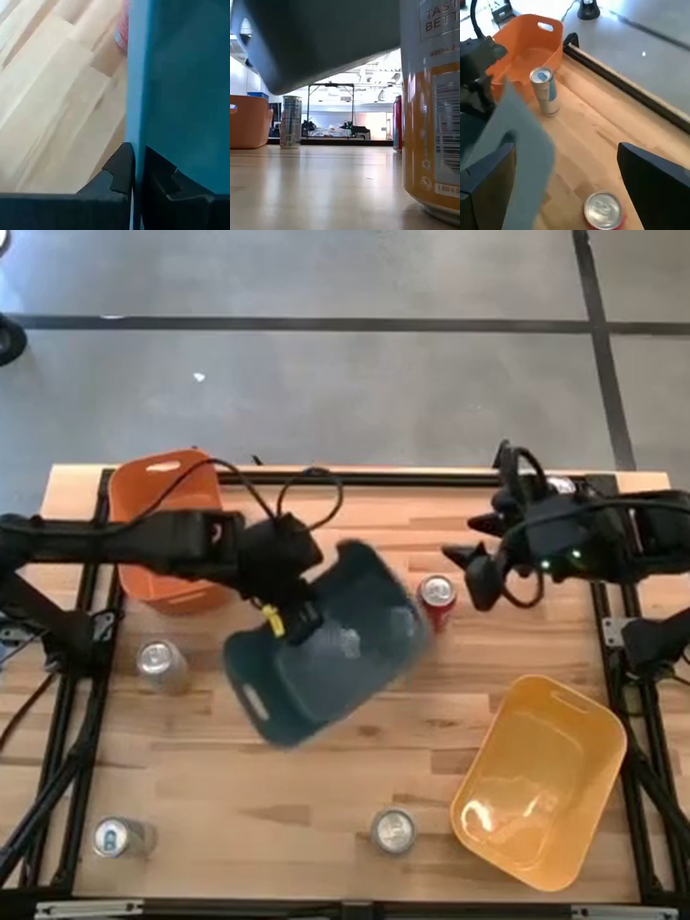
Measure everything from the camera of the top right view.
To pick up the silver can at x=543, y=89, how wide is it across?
5.0 cm.
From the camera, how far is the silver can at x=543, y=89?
47.2 cm.
